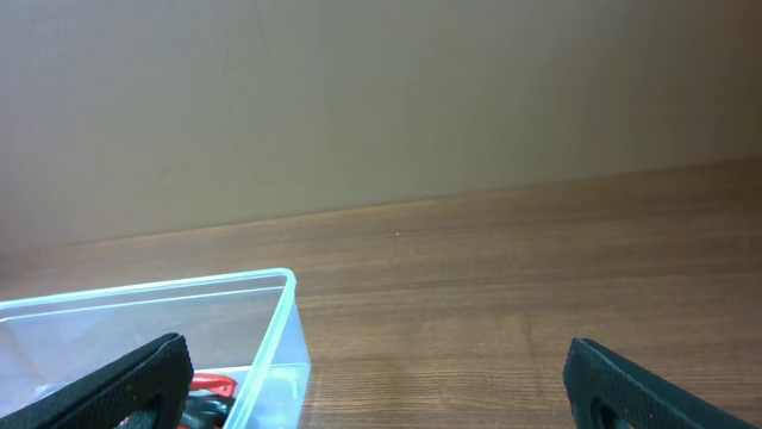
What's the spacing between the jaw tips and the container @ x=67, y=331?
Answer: 15.7 inches.
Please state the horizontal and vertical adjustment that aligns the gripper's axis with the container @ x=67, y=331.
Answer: Left by 11.5 inches; down by 7.0 inches.
